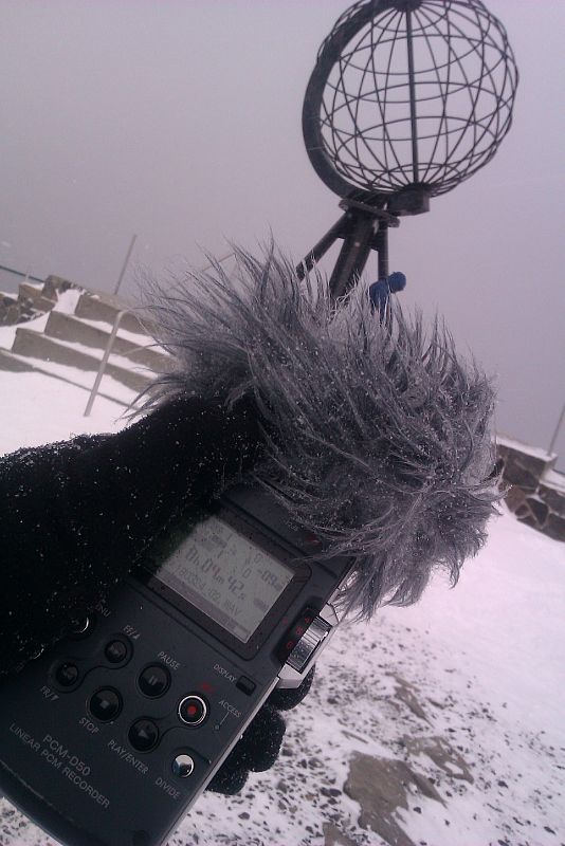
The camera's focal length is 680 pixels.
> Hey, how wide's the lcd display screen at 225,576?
3.6 cm.
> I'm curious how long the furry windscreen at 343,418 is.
12.6 cm.
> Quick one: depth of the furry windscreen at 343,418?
21.1 cm.
